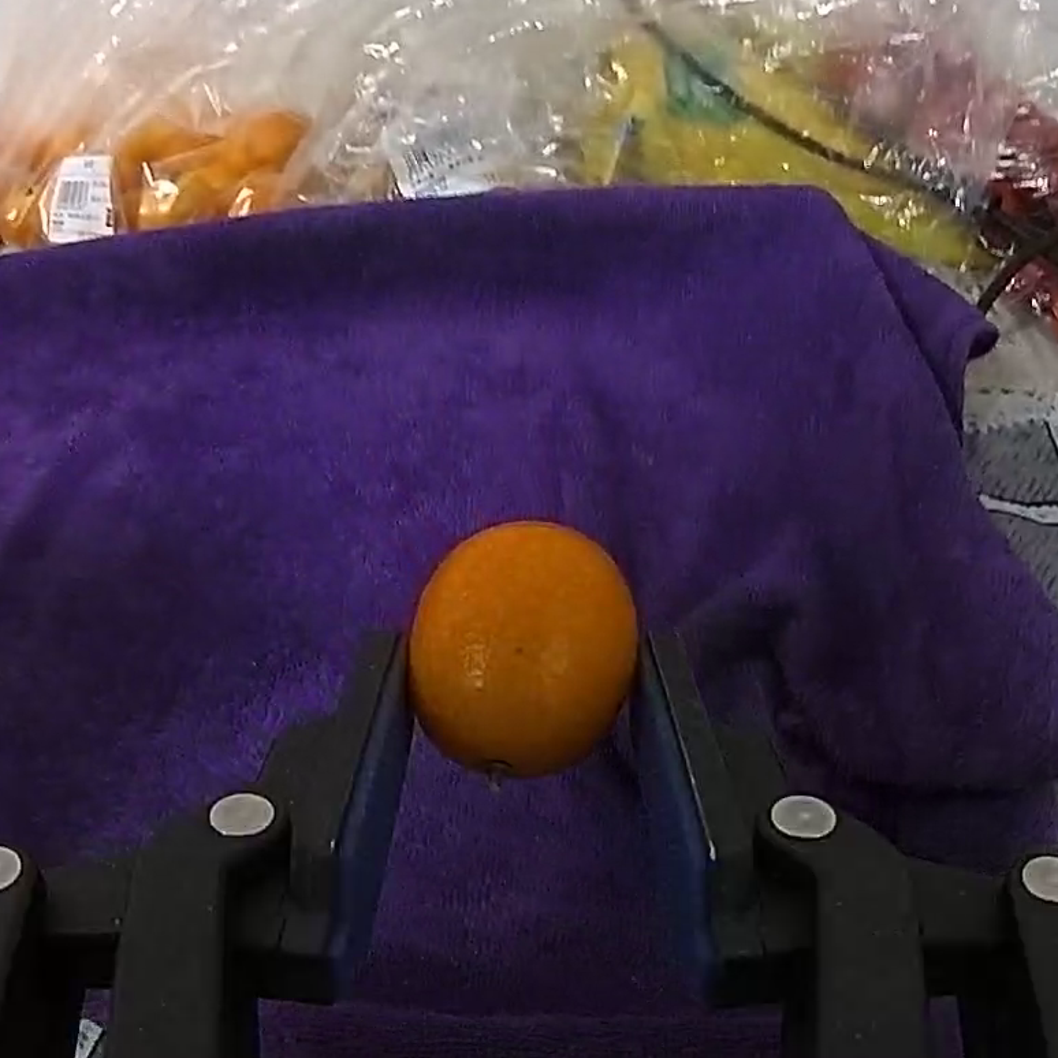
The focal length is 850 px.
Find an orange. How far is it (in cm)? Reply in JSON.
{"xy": [524, 621], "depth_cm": 10.6}
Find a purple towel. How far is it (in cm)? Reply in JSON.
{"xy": [107, 503], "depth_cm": 20.3}
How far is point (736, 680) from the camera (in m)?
0.148
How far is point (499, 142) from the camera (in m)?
0.249
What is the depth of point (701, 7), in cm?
23.3
